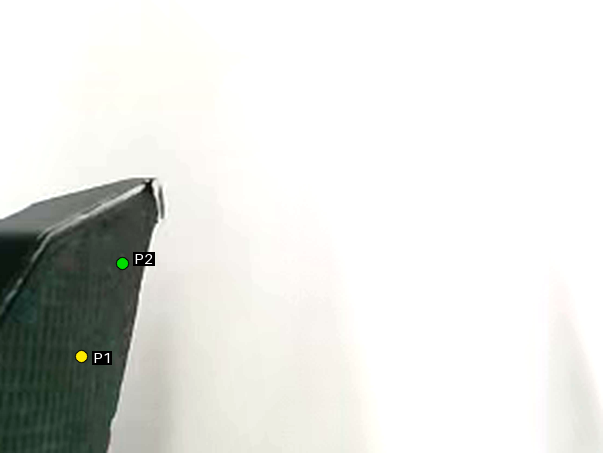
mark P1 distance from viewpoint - 3 inches.
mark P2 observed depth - 4 inches.
